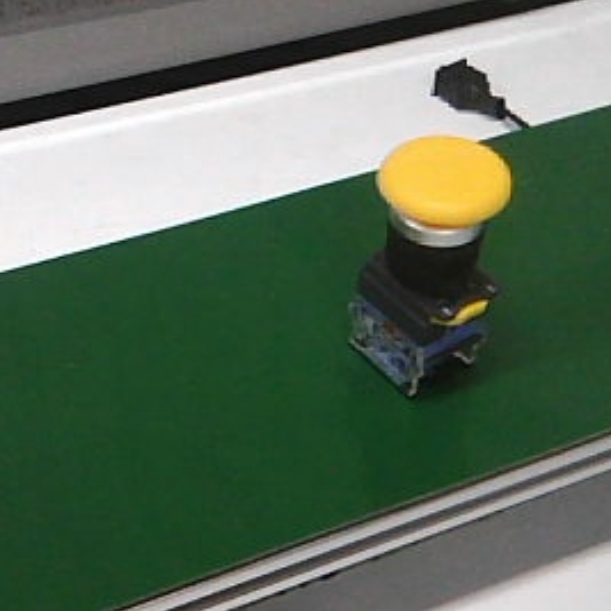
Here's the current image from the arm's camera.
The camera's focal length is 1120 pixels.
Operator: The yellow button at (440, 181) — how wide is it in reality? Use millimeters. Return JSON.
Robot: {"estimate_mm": 36}
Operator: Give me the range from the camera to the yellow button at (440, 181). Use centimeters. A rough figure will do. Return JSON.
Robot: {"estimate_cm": 31}
